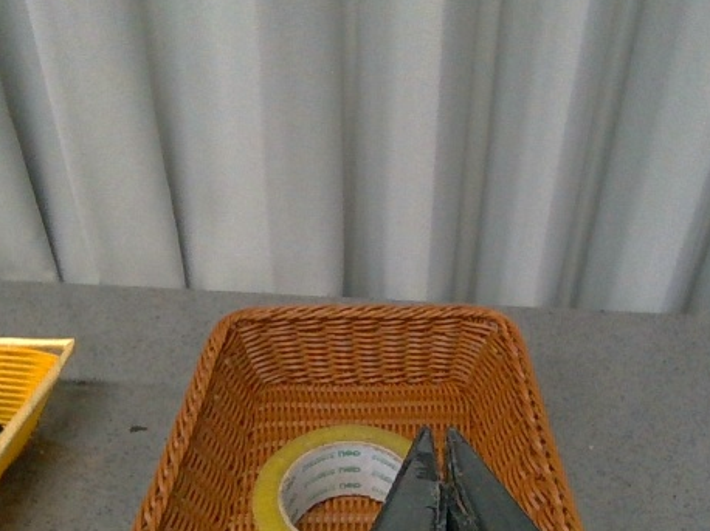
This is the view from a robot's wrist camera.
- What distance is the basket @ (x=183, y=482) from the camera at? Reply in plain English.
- The image puts the basket @ (x=183, y=482) at a depth of 367 mm.
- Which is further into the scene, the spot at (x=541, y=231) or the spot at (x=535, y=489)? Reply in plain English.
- Ranking the spot at (x=541, y=231) and the spot at (x=535, y=489) by depth, the farther comes out as the spot at (x=541, y=231).
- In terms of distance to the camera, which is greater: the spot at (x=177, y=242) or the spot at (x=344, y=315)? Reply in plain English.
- Of the spot at (x=177, y=242) and the spot at (x=344, y=315), the one farther from the camera is the spot at (x=177, y=242).
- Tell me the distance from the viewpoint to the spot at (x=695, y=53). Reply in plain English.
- The camera is separated from the spot at (x=695, y=53) by 524 mm.
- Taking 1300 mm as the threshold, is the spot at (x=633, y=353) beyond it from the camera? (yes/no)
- no
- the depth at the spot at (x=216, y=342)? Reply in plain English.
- The estimated depth of the spot at (x=216, y=342) from the camera is 476 mm.
